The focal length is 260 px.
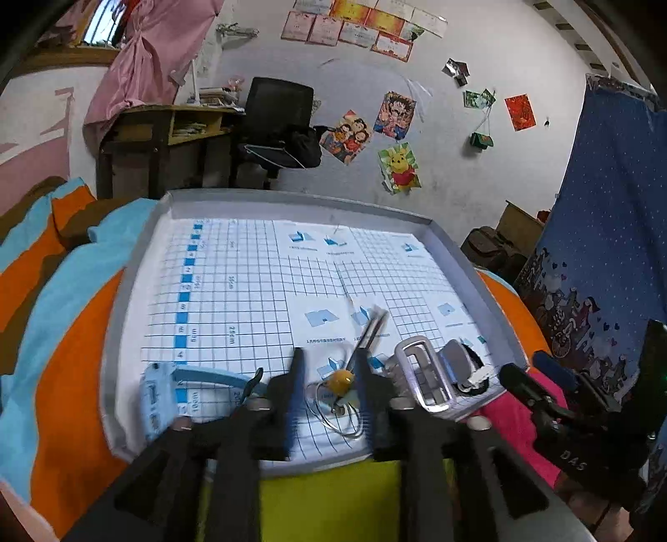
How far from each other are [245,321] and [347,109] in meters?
1.900

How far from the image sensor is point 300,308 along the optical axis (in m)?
0.204

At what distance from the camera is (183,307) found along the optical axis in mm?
170

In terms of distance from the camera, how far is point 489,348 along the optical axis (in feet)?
0.782

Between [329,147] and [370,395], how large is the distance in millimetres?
1951

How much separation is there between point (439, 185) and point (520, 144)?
0.998 metres

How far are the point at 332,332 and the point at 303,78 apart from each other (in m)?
1.945

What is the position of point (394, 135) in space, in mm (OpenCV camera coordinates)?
(489, -1170, 1636)

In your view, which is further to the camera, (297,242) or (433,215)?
(433,215)

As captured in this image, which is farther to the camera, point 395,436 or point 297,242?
point 297,242

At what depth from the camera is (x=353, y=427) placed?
0.137 metres

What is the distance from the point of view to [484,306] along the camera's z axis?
259 mm

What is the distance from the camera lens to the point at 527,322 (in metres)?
0.328

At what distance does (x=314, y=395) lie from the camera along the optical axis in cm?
14.7

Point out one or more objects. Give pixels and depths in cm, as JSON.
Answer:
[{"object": "round amber bead", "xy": [343, 382], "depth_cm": 13.7}, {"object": "pale blue plastic strap", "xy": [156, 396], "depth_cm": 9.8}]

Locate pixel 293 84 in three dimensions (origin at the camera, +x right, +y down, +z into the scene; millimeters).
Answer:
(-244, -1396, 1315)

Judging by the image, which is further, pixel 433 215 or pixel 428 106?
pixel 433 215

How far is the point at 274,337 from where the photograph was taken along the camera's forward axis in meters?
0.179
